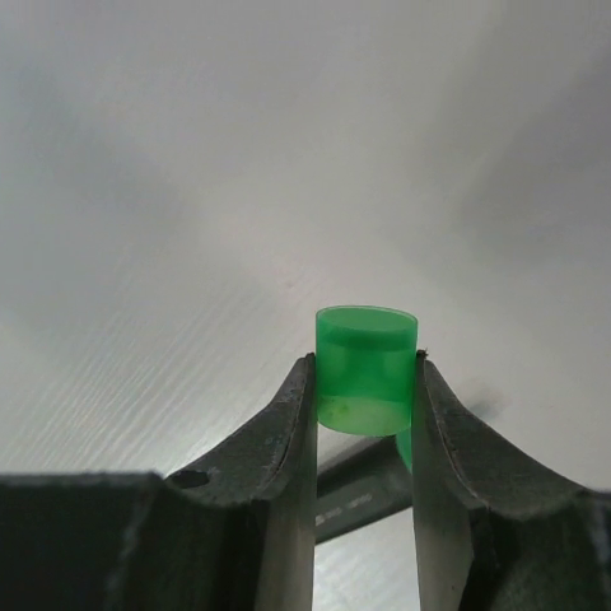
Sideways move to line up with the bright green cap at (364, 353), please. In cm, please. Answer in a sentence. The off-center distance of the bright green cap at (364, 353) from the gripper centerline is 0.1 cm left.
